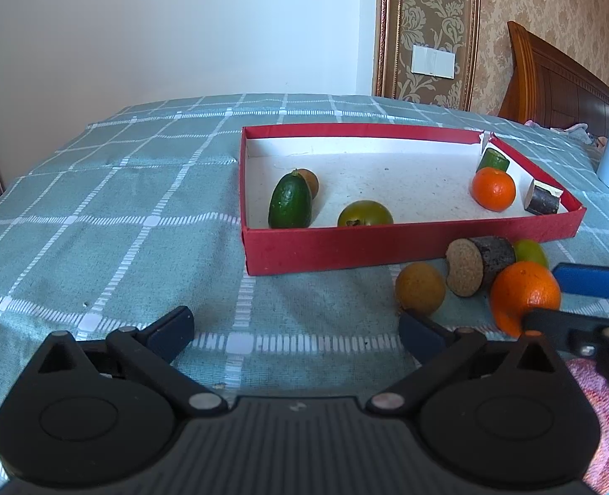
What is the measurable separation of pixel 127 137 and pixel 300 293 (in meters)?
0.396

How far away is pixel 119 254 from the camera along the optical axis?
0.193 metres

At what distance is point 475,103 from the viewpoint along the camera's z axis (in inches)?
38.15

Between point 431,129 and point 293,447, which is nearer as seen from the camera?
point 293,447

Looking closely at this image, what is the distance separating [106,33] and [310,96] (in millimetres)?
600

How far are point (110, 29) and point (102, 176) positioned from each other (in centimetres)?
63.4

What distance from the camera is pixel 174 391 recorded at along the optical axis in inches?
2.49

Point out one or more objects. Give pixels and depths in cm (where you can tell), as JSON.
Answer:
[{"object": "wooden headboard", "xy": [556, 76]}, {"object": "red box", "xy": [347, 252], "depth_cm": 17.7}, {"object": "green avocado", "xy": [291, 201], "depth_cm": 20.0}, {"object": "brown fruit", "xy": [420, 291], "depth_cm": 15.2}]

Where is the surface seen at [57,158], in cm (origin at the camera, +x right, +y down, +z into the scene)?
(-37.2, -13.0, 34.6)

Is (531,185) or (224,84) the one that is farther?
(224,84)

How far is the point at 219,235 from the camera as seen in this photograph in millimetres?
214

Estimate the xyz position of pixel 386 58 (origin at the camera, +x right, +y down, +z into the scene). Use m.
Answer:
(0.235, -0.525, 0.737)

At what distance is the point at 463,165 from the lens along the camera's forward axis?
1.084 feet

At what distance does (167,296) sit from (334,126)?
24.7 centimetres

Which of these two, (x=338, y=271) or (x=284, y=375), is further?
(x=338, y=271)

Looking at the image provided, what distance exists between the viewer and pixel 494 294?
0.144 meters

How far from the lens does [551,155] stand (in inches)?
17.40

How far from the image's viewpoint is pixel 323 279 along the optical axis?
18.3cm
